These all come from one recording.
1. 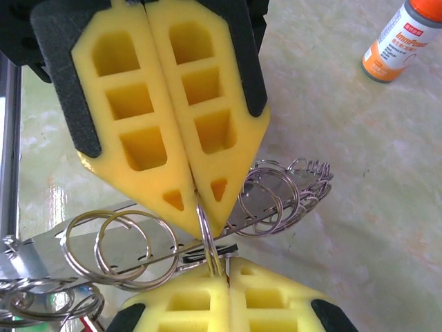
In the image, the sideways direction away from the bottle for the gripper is left.
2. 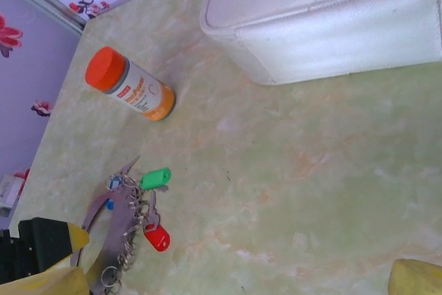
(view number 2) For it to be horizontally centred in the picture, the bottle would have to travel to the right.
